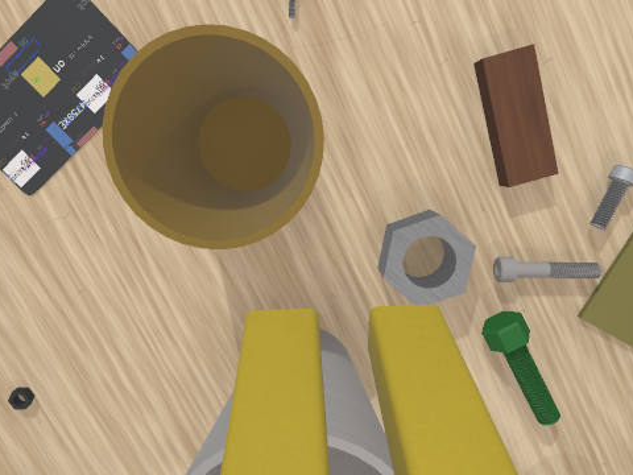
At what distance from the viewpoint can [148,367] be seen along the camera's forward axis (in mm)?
248

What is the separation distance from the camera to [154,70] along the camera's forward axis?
0.523ft

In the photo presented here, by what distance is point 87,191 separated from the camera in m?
0.233

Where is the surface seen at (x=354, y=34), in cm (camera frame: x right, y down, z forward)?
(1.7, -9.3, 22.1)

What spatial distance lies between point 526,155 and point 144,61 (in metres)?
0.165

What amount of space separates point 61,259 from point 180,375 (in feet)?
0.269

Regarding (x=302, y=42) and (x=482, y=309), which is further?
(x=482, y=309)

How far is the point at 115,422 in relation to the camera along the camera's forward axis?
25.4 cm

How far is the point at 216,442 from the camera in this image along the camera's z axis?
0.141m

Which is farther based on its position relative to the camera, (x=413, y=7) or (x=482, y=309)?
(x=482, y=309)

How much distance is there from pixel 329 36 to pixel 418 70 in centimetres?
4.4

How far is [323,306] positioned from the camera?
0.799ft

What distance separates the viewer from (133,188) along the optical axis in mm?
160

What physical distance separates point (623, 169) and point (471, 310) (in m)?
0.096

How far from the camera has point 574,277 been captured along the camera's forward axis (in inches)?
9.22

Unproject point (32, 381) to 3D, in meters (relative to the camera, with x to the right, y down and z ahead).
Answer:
(-0.145, 0.074, 0.249)

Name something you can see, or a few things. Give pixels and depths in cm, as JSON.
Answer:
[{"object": "block", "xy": [516, 116], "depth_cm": 21.7}, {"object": "nut", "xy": [449, 268], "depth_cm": 22.8}, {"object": "card", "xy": [42, 91], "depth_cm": 22.4}, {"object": "bolt", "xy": [542, 269], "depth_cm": 23.1}, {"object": "cup", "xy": [212, 136], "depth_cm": 22.5}]
